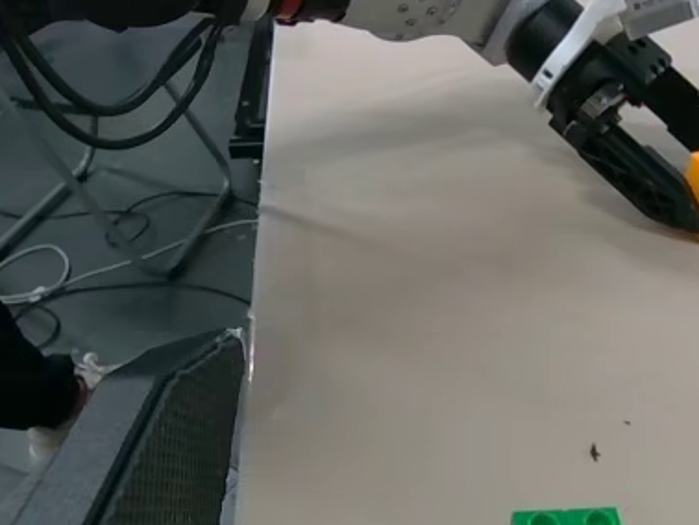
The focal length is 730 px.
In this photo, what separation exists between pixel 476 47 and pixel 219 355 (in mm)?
342

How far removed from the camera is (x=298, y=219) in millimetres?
380

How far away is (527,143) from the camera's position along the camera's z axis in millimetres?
423

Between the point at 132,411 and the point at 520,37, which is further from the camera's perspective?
the point at 520,37

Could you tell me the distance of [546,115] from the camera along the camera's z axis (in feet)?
1.467

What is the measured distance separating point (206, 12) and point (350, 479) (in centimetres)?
21.9

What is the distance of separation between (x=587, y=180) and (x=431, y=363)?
162 millimetres

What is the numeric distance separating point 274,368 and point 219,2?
0.167 meters

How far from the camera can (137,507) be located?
6.7 centimetres

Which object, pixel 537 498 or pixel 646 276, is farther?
pixel 646 276

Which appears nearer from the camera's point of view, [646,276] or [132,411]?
[132,411]

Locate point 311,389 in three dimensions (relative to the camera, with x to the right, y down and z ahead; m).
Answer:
(-0.014, 0.049, 0.286)

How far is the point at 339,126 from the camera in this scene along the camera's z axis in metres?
0.448

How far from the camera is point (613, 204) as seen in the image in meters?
0.371

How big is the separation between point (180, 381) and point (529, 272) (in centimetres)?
27.2

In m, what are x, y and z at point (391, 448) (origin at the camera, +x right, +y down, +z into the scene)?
(0.015, 0.066, 0.260)

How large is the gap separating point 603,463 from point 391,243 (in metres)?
0.152

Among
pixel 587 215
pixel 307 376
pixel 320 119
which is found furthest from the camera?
pixel 320 119

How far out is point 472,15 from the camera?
0.376m

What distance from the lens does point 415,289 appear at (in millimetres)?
329

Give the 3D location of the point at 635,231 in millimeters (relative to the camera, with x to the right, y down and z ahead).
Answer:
(142, -15, 351)

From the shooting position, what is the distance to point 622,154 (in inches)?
13.71

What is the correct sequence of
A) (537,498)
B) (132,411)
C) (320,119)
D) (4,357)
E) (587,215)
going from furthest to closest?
(4,357) → (320,119) → (587,215) → (537,498) → (132,411)
